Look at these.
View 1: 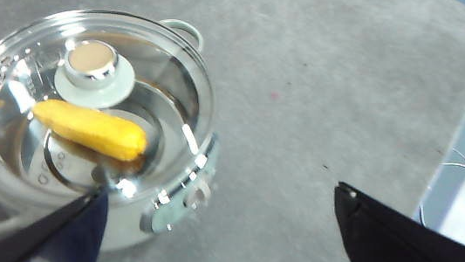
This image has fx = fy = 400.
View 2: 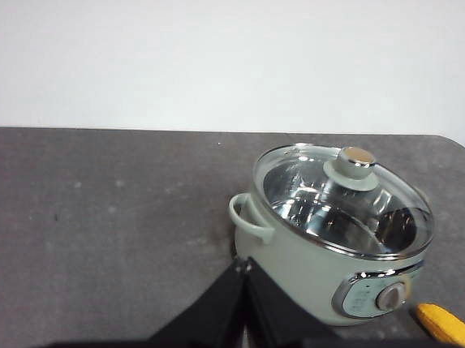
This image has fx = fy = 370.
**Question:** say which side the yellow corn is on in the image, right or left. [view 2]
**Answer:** right

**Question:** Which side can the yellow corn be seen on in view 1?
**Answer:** left

